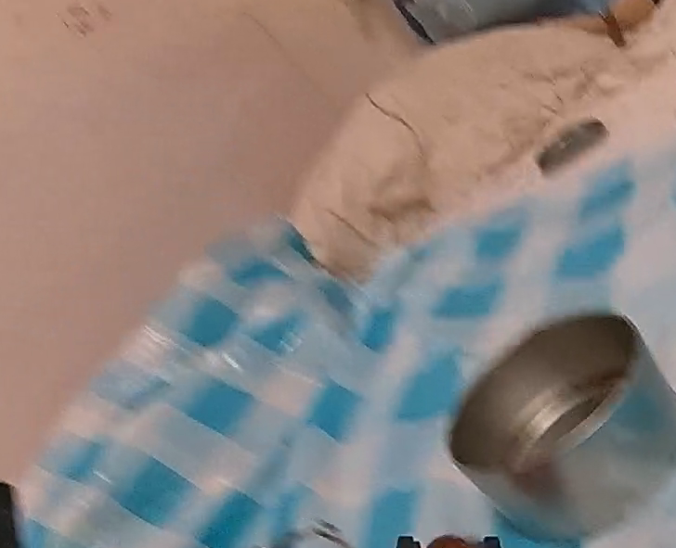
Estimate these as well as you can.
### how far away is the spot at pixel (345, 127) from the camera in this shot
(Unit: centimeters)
104.1 centimeters.

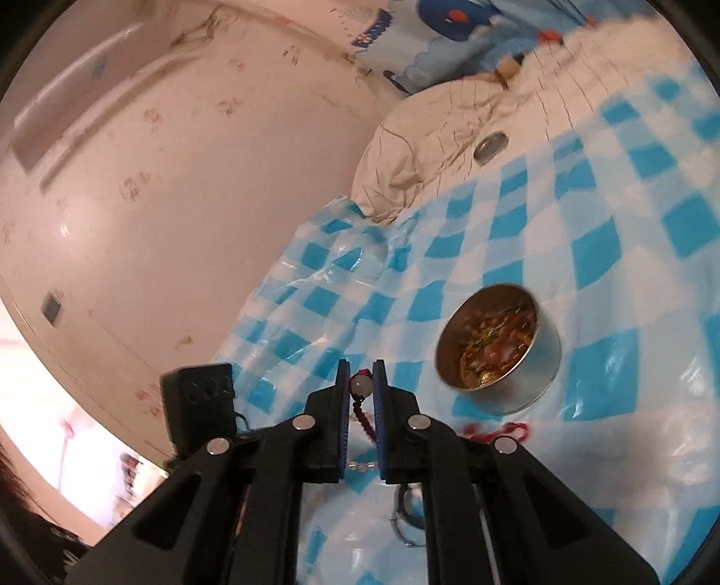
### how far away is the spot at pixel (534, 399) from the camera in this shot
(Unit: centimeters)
16.2 centimeters.

